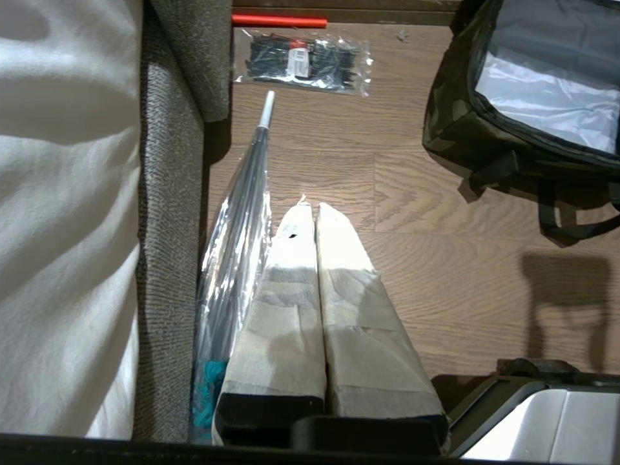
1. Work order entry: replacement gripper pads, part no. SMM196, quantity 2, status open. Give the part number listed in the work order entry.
SMM196
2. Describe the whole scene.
The camera looks down at a wood-look floor beside a bed with white bedding and a grey fabric base. A folded clear umbrella, a plastic packet of dark items and an open bag lie on the floor. Two pale, tape-wrapped gripper fingers reach in from the bottom of the view.
3. Would you say pixel 429,313 sits under 30 centimetres away from the camera?
no
4. I'd like the distance from the camera to the camouflage bag at 454,129. No need to be exact.
63 centimetres
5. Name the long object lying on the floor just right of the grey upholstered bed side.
It is a folded clear plastic umbrella.
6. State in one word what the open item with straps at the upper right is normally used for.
Carrying
